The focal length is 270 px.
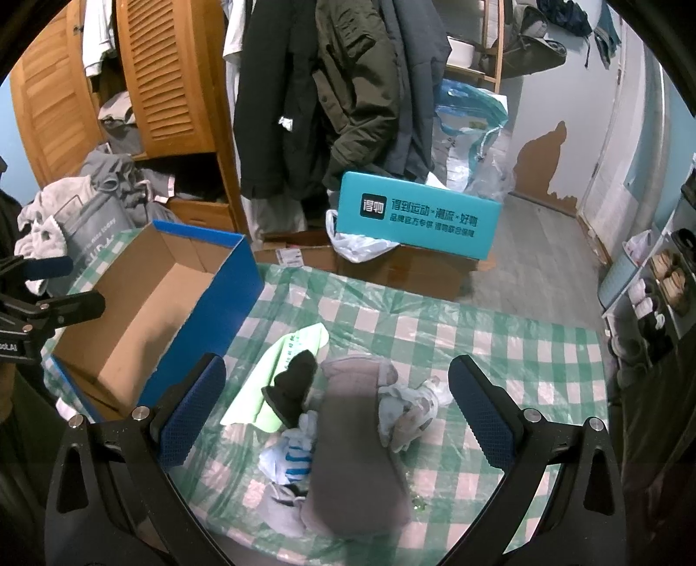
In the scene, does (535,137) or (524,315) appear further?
(535,137)

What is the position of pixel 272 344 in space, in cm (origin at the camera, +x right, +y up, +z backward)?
(-8.5, -8.3, -34.2)

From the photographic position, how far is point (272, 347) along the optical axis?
12.93 inches

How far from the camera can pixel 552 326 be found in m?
0.336

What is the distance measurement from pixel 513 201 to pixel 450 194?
119.8 centimetres

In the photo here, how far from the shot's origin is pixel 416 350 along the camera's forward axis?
1.163ft

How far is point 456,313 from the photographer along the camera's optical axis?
37.1 centimetres

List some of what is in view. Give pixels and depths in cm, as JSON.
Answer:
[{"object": "black sock", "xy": [292, 388], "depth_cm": 28.7}, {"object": "pale green sheet", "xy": [279, 370], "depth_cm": 32.3}, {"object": "worktop", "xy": [500, 340], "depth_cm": 34.5}]

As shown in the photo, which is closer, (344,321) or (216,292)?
(216,292)

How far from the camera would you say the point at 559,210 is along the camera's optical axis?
1.265m

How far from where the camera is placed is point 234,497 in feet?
0.702

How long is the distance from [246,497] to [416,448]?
0.692 ft

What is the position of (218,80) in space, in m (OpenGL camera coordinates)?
(-0.352, 0.596, -0.571)

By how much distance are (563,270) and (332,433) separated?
130.8cm

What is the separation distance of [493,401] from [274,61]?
2.191ft

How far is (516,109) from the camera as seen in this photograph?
664 mm

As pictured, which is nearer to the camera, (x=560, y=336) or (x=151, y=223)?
(x=560, y=336)

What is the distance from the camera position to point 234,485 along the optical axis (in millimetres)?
224
